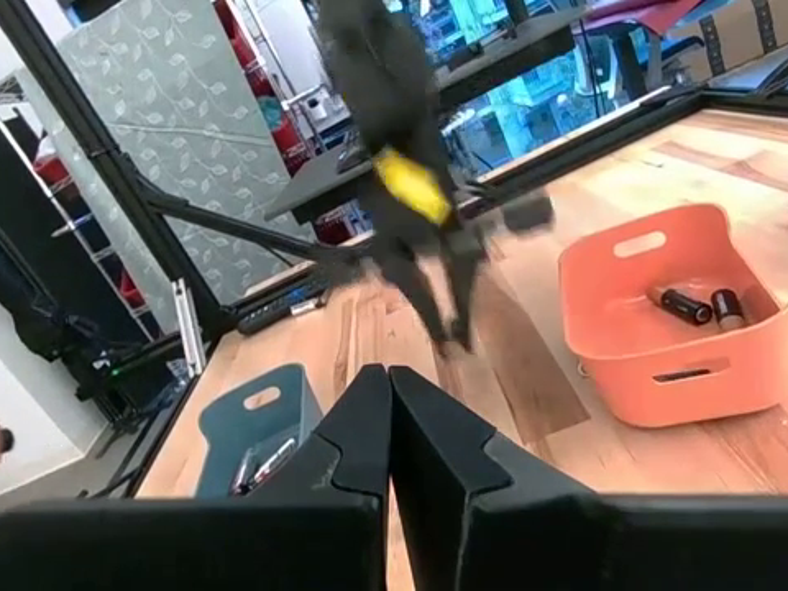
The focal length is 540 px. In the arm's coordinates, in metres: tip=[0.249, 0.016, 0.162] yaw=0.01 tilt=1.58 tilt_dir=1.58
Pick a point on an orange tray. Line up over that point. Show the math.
Orange tray: pixel (678, 371)
Going straight down, the gripper lands: below the picture
Offset right in the picture ≈ 0.106 m
Offset up in the picture ≈ 0.132 m
Picture right, in the arm's axes = (cos(yaw), sin(yaw)) = (cos(0.01), sin(0.01)) = (1.000, 0.010)
Picture up, in the arm's axes = (-sin(yaw), cos(yaw)) = (-0.010, 1.000)
Move = offset right · picture right + offset up · picture up = 0.106 · (1.000, 0.010) + 0.132 · (-0.010, 1.000) = (0.105, 0.133) m
Goal = tip + move = (0.249, 0.016) + (0.105, 0.133) = (0.354, 0.149) m
Distance to move = √(0.105² + 0.133²) = 0.169 m
Lined up before moving (within 0.02 m)? 0.169 ≥ 0.02, so no
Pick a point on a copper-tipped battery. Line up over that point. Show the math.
Copper-tipped battery: pixel (691, 311)
Going straight down, the gripper lands: below the picture
Offset right in the picture ≈ 0.158 m
Offset up in the picture ≈ 0.215 m
Picture right, in the arm's axes = (cos(yaw), sin(yaw)) = (cos(0.01), sin(0.01)) = (1.000, 0.010)
Picture up, in the arm's axes = (-sin(yaw), cos(yaw)) = (-0.010, 1.000)
Move = offset right · picture right + offset up · picture up = 0.158 · (1.000, 0.010) + 0.215 · (-0.010, 1.000) = (0.156, 0.217) m
Goal = tip + move = (0.249, 0.016) + (0.156, 0.217) = (0.405, 0.233) m
Distance to move = √(0.156² + 0.217²) = 0.267 m
Lined up before moving (within 0.02 m)? 0.267 ≥ 0.02, so no
